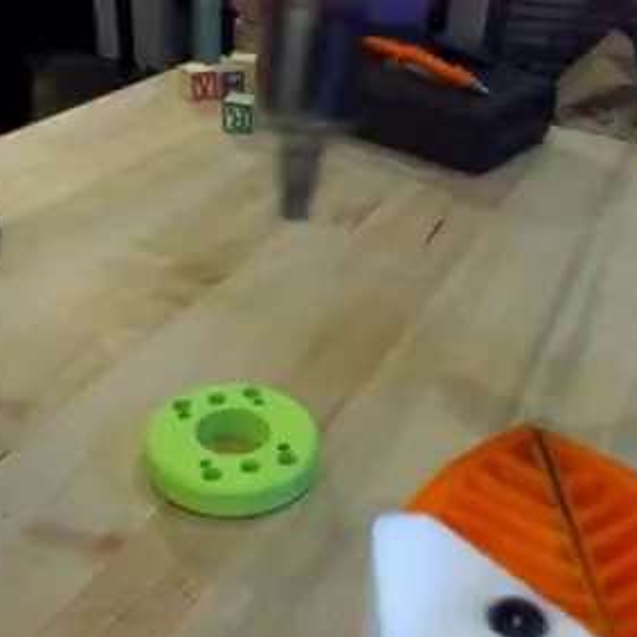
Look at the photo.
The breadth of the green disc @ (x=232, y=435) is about 85 millimetres.
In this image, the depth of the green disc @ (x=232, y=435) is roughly 434 millimetres.
